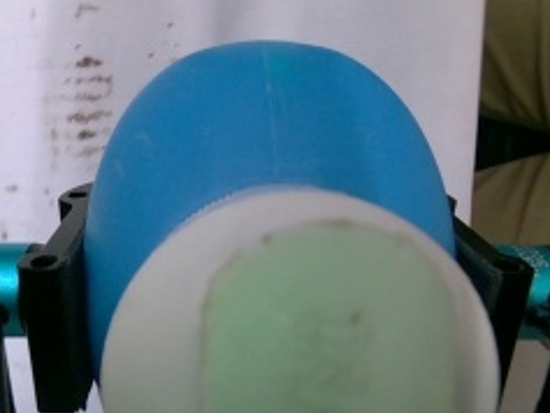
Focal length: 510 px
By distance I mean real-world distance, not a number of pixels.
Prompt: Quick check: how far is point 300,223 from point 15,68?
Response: 30.6 centimetres

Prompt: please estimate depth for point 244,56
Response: 9.1 centimetres

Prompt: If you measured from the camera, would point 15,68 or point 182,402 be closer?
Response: point 182,402

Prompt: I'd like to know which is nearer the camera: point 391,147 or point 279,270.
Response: point 279,270

